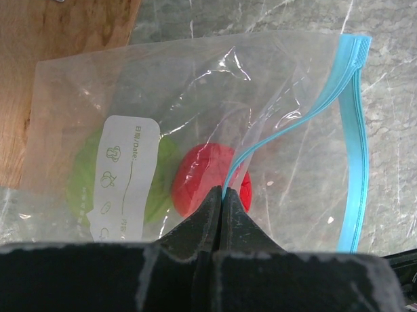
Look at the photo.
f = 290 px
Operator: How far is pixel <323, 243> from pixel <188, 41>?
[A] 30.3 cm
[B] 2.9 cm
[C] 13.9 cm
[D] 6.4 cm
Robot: [A]
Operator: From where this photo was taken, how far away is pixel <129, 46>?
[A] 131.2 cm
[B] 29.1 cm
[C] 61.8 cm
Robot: [B]
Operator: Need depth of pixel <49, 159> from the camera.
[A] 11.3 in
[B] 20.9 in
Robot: [A]
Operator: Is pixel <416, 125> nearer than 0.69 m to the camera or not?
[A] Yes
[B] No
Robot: [A]
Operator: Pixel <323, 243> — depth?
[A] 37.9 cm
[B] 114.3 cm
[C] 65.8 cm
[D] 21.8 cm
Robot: [A]
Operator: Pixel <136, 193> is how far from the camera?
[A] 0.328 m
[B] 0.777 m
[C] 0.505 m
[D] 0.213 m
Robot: [A]
